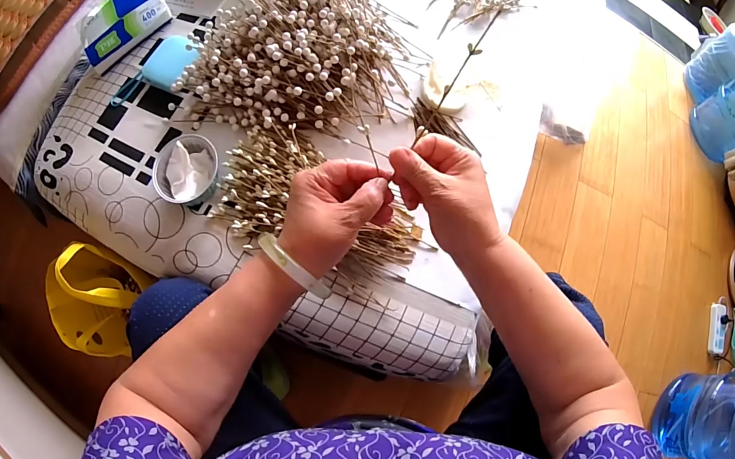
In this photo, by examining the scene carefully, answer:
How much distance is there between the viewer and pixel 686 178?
0.997 m

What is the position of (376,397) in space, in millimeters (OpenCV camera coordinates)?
(14, 364, 765)

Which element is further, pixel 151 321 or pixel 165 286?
pixel 165 286

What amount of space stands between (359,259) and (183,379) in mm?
219

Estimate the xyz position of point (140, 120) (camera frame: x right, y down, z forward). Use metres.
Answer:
(-0.314, -0.139, 0.435)

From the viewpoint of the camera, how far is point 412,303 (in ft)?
1.359

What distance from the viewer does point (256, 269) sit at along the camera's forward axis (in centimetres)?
29.9

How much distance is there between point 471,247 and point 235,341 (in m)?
0.211

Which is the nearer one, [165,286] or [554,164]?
[165,286]

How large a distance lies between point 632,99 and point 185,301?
55.48 inches

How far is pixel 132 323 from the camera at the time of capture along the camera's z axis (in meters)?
0.321

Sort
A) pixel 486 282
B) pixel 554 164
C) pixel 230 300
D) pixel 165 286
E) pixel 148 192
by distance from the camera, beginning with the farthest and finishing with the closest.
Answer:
pixel 554 164
pixel 148 192
pixel 165 286
pixel 486 282
pixel 230 300

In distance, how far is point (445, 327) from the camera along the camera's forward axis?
416mm

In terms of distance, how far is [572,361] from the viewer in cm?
28.6

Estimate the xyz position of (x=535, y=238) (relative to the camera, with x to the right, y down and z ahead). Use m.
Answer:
(0.416, 0.028, 0.883)

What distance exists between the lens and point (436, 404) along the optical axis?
0.753 metres

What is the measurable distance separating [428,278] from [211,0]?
52.5cm

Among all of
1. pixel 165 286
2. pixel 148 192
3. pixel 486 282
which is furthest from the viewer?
pixel 148 192

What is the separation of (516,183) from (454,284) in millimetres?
164

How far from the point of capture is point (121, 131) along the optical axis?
0.430 m

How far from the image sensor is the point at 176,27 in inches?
18.66

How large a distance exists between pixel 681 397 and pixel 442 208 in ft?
3.275
